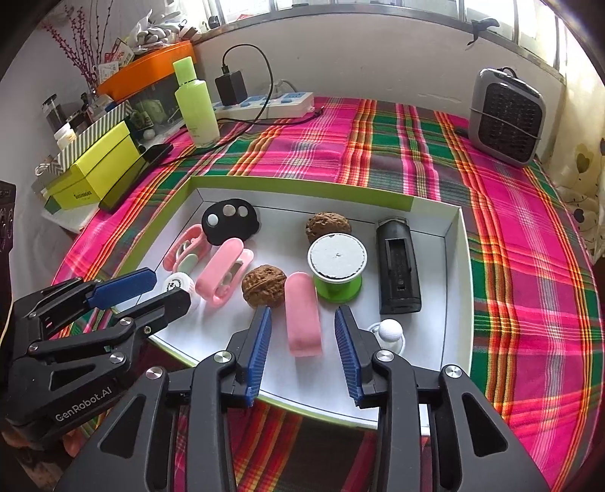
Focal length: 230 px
Starting at the pink clip in the picture, which direction, right or left, leads horizontally to the black lighter?
A) right
B) left
Answer: A) right
If a point cloud filter discards everything beyond a cutoff distance, which of the pink clip or the black key fob could survive while the other is cut?
A) the black key fob
B) the pink clip
Answer: B) the pink clip
If a gradient fades the image to black at its top edge, which of the black key fob or the pink clip would be dimmed more?
A) the black key fob
B) the pink clip
Answer: A) the black key fob
Suppose a caption reads 'the pink clip appears on the right side of the black lighter'. Is the caption correct?
A) no
B) yes
Answer: A) no
Quick one: tapping the black key fob to move it farther from the green spool. right or left side, as seen in the image?
A) right
B) left
Answer: A) right
The gripper is over the green spool and must go to the black key fob. Which way across the image should it move, right or left?
A) right
B) left
Answer: B) left
